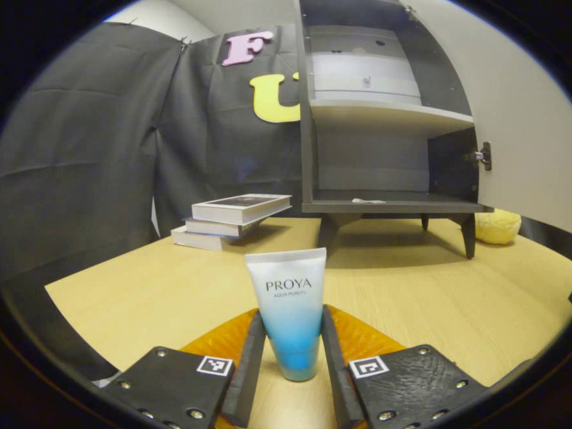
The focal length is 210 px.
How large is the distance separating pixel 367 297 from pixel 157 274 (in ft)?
1.337

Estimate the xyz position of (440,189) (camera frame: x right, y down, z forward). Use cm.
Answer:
(43.6, -7.9, 46.2)

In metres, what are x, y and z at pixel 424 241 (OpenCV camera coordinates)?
(0.388, 0.088, 0.483)

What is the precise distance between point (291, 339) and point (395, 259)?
36.9 cm

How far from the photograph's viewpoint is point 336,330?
102 mm

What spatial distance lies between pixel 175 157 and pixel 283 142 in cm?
57.4

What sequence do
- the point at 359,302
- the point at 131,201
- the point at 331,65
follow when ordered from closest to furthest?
the point at 359,302 → the point at 331,65 → the point at 131,201

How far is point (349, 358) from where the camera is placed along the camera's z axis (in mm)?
73

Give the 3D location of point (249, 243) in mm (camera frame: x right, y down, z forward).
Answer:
(-104, 94, 571)

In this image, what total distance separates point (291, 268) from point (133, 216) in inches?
39.26

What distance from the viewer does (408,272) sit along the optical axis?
0.337 metres

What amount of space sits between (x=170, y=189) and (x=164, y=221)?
0.683ft

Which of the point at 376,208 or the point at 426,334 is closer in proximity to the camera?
the point at 426,334

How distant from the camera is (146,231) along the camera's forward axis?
86.7 centimetres

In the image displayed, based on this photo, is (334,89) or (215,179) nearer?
(334,89)

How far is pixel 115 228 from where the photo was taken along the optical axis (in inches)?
27.41

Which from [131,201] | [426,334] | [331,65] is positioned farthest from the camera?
[131,201]

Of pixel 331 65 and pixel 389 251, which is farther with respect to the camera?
pixel 331 65

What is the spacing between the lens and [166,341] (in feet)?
0.597

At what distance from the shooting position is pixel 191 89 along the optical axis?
2.749 feet

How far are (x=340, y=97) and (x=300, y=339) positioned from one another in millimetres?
712

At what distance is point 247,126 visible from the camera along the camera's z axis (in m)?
0.860

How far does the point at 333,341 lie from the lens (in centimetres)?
9.0
